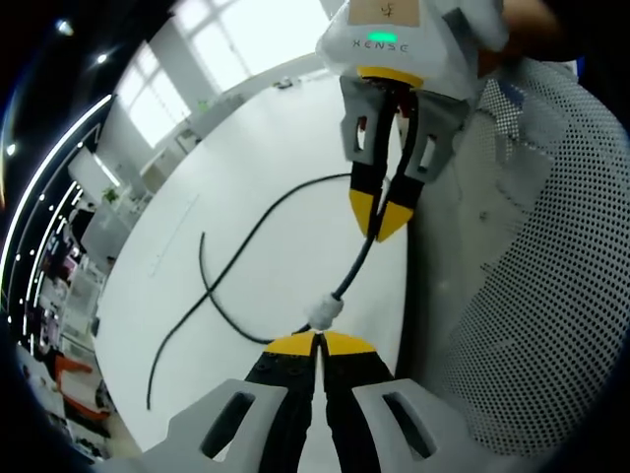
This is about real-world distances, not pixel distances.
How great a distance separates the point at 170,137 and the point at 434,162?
3.81 m

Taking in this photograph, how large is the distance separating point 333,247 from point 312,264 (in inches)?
1.42

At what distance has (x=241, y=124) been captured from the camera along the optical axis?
903 millimetres

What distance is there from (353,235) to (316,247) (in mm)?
55

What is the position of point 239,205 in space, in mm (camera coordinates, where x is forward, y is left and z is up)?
(430, 170, 71)

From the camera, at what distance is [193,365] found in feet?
0.79

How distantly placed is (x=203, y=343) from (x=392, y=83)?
14.39 inches

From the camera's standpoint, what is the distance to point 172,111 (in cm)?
222.2

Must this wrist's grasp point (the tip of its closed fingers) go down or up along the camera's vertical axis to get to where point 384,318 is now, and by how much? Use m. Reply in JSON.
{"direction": "down", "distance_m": 0.028}

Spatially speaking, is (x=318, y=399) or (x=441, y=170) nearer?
(x=441, y=170)

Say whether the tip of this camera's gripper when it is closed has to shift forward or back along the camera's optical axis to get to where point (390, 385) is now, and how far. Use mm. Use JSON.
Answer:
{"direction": "back", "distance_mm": 59}

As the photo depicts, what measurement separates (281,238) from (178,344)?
0.27 m

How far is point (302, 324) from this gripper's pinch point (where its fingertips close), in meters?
0.13

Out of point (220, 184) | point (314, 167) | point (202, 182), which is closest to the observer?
point (314, 167)

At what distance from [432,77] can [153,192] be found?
3.27 metres

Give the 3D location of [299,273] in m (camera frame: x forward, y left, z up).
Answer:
(0.277, 0.024, -0.048)

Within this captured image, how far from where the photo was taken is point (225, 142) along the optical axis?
0.80m

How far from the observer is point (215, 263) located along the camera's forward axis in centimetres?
35.1

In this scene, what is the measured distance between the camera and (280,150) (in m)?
0.52

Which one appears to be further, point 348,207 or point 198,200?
point 198,200

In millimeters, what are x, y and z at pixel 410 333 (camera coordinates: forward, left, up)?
(191, -101, -103)

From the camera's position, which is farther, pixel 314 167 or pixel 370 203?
pixel 314 167

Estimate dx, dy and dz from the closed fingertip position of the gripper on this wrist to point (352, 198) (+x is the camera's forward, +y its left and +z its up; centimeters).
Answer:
(4.5, -2.4, 9.0)

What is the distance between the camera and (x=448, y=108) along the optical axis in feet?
0.28

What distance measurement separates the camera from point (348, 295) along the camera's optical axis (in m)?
0.23

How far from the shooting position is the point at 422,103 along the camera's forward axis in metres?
0.09

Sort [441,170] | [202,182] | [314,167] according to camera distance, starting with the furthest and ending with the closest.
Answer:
1. [202,182]
2. [314,167]
3. [441,170]
